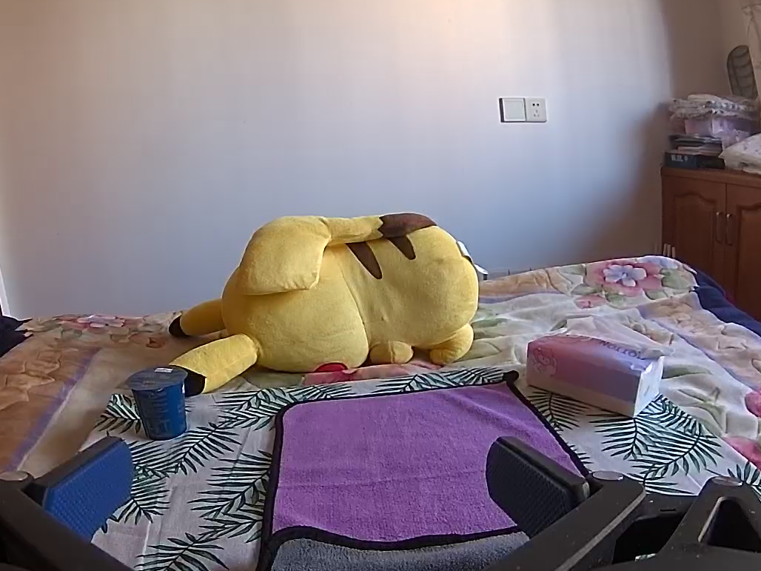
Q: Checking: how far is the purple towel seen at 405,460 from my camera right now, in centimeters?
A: 50.7 cm.
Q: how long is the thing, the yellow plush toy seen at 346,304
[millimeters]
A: 377 mm.
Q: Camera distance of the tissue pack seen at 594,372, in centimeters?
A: 54.6 cm.
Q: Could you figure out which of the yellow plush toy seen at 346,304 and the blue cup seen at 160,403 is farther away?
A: The yellow plush toy.
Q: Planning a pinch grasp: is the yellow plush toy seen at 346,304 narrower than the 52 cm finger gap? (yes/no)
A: Yes.
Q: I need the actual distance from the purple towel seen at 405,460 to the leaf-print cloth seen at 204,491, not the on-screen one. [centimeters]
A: 18.9 cm.
